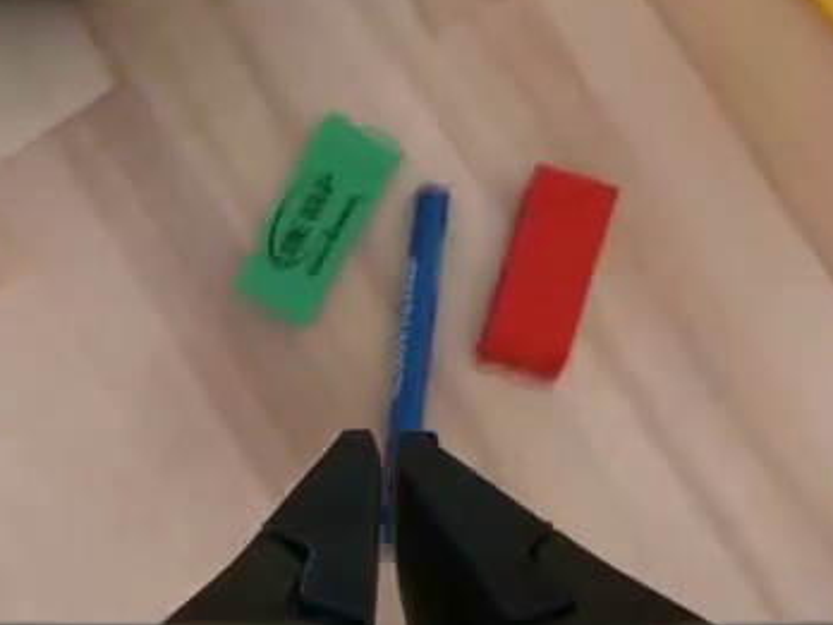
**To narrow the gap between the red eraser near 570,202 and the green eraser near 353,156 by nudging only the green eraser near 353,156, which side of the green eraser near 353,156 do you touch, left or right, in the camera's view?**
left

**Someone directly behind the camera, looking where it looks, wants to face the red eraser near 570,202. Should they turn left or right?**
right

